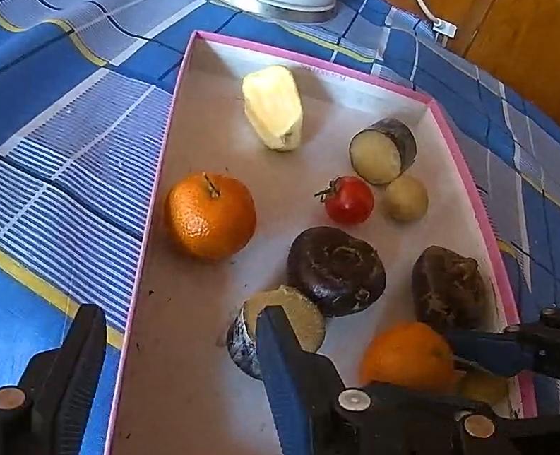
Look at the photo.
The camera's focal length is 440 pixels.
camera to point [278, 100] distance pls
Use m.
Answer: About 0.237m
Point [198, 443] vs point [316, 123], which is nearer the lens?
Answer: Point [198, 443]
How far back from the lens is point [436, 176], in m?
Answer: About 0.291m
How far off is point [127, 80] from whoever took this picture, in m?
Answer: About 0.256m
